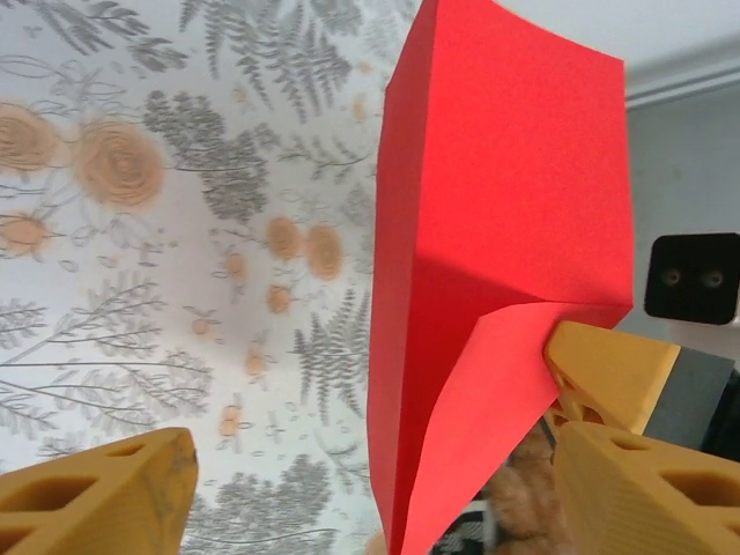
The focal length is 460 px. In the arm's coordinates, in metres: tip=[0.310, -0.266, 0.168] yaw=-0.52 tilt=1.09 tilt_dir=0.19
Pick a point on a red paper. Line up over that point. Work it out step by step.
Red paper: pixel (504, 222)
Spot straight below the gripper: (56, 406)
Offset right in the image: about 0.065 m
Offset up in the image: about 0.061 m
Image right, in the arm's axes = (cos(yaw), sin(yaw)) = (cos(-0.52), sin(-0.52)) = (0.868, -0.497)
Image up, in the arm's axes = (-sin(yaw), cos(yaw)) = (0.497, 0.868)
Move = offset right * image right + offset up * image up = 0.065 * (0.868, -0.497) + 0.061 * (0.497, 0.868) = (0.087, 0.021) m
Goal = tip + move = (0.310, -0.266) + (0.087, 0.021) = (0.397, -0.245) m
Distance to move = sqrt(0.087^2 + 0.021^2) = 0.089 m
Lined up before the move (within 0.02 m)? 0.089 >= 0.02, so no
